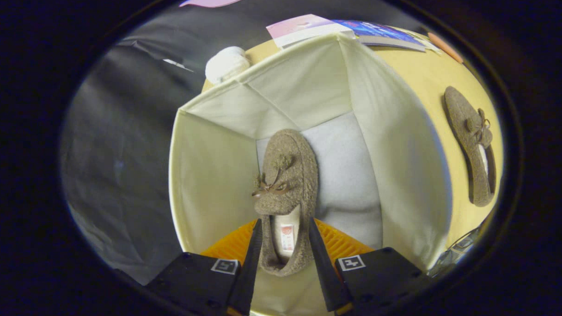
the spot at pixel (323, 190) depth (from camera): 20.7 centimetres
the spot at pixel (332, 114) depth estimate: 20.2 centimetres
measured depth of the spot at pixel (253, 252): 8.0 centimetres
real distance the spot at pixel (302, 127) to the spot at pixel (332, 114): 5.1 centimetres
